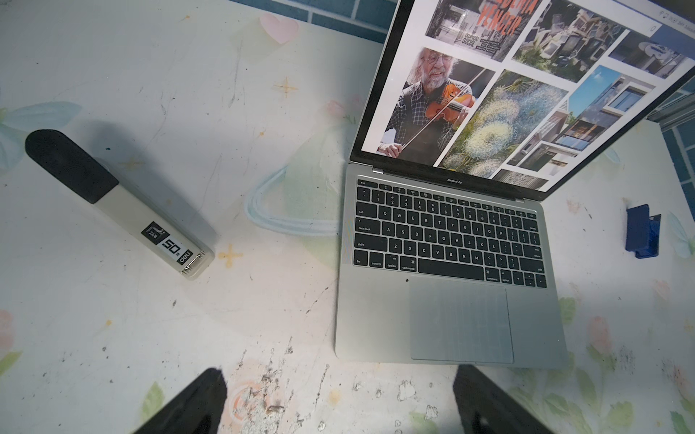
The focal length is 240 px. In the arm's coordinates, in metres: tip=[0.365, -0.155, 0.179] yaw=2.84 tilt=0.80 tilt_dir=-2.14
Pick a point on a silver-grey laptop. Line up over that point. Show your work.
Silver-grey laptop: at (508, 91)
Spot straight below the gripper: (296, 333)
Gap right in the picture ~ 0.181 m
Gap up in the picture ~ 0.212 m
Picture right, in the arm's axes = (cos(yaw), sin(yaw)) = (cos(2.84), sin(2.84)) = (-0.955, 0.297)
Picture up, in the arm's axes = (-sin(yaw), cos(yaw)) = (-0.297, -0.955)
Move = gap right * picture right + gap up * picture up = 0.181 * (-0.955, 0.297) + 0.212 * (-0.297, -0.955) = (-0.236, -0.149) m
Target = tip + move = (0.365, -0.155) + (-0.236, -0.149) = (0.129, -0.304) m
Distance to move = sqrt((-0.236)**2 + (-0.149)**2) = 0.279 m
Lined up before the move (within 0.02 m)? 0.279 >= 0.02, so no
